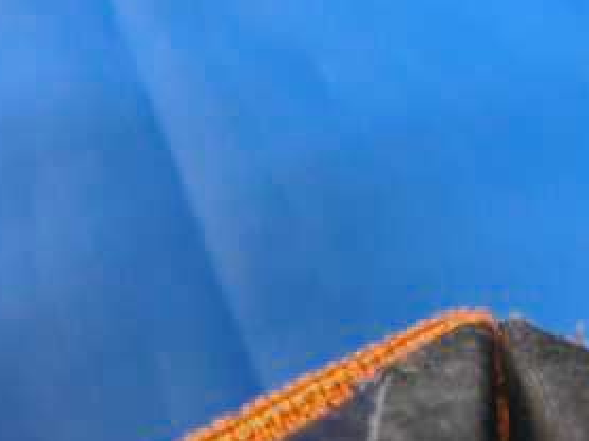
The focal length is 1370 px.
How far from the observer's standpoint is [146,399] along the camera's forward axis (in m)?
0.291

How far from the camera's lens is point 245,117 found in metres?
0.318

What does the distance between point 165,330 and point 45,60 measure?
70mm

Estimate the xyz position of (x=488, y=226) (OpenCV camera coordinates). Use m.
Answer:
(0.044, 0.001, 0.311)

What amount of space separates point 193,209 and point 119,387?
0.043 meters

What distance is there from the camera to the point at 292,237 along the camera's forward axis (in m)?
0.308

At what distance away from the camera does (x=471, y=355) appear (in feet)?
0.447

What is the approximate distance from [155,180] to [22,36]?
46 mm

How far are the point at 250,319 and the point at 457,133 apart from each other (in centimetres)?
6.6

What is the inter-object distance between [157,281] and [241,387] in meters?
0.030

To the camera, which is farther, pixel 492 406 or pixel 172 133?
pixel 172 133

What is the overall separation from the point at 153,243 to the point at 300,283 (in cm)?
3.3

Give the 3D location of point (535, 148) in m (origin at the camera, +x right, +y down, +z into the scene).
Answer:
(0.056, -0.017, 0.319)

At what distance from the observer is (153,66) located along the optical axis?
0.322 m

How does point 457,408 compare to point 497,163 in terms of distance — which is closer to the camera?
point 457,408

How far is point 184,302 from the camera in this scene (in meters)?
0.300

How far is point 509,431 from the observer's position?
0.458 feet

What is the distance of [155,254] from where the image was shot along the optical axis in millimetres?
304

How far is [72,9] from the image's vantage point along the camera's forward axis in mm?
326

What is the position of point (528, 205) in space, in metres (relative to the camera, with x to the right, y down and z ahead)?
(0.054, -0.004, 0.314)
